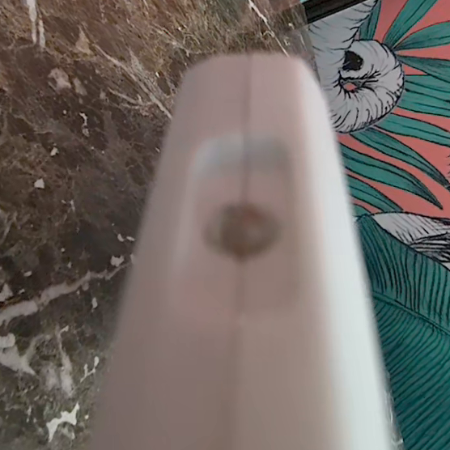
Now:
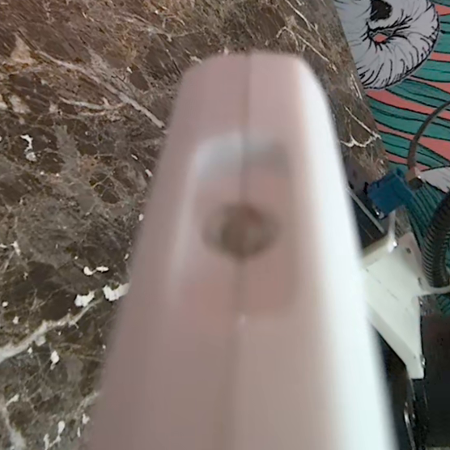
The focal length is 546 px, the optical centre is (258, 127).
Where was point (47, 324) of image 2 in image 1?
[90, 274]
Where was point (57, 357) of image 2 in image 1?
[96, 303]
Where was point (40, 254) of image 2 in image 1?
[88, 215]
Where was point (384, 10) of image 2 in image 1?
[356, 62]
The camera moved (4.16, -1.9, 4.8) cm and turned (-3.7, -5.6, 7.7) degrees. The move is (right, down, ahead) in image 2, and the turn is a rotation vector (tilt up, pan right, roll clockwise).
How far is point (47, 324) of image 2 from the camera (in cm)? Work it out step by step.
Match in image 1: (90, 274)
Lens distortion: small, but non-square pixels can throw off triangulation
Depth ~ 22.8 cm
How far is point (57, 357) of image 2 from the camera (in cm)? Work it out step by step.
Match in image 1: (96, 303)
Lens distortion: small, but non-square pixels can throw off triangulation
Depth ~ 22.6 cm
